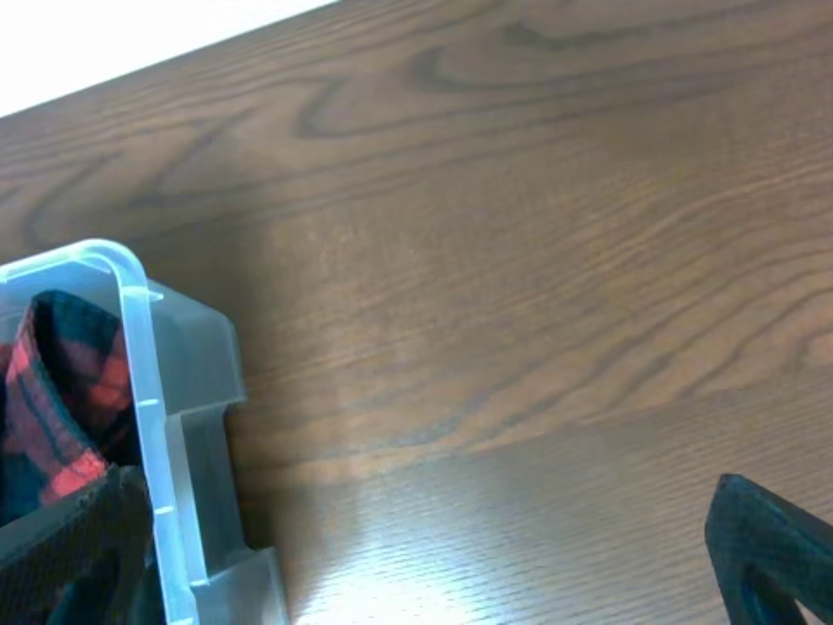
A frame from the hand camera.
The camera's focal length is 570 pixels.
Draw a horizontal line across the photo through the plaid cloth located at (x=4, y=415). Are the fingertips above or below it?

In the photo, the fingertips are below the plaid cloth located at (x=4, y=415).

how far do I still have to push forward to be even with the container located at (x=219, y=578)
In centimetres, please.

That'd be 13.3 cm.

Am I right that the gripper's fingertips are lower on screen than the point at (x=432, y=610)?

No.

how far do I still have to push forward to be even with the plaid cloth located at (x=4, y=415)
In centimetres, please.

That'd be 14.4 cm.

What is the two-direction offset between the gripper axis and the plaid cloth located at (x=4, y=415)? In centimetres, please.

Move 20.0 cm to the left and 8.2 cm down.

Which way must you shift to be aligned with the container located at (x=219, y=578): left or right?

Left, judging by the image.

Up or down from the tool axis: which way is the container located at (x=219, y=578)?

In the gripper's frame, pointing straight at the container located at (x=219, y=578) requires the gripper to move down.

